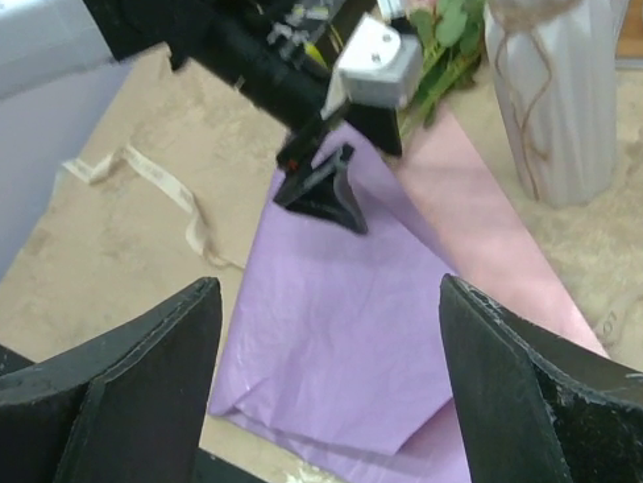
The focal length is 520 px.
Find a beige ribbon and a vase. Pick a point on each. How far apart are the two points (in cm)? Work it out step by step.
Beige ribbon: pixel (517, 20), depth: about 30.6 cm
Vase: pixel (547, 11), depth: about 29.5 cm
Gap across the image: about 1.4 cm
Depth gap = 30.6 - 29.5 = 1.1 cm
Distance = sqrt(gap across the image^2 + depth gap^2) = sqrt(1.4^2 + 1.1^2) = 1.8 cm
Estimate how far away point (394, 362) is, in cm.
40.0
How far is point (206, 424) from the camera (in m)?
0.512
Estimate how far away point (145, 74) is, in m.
0.889
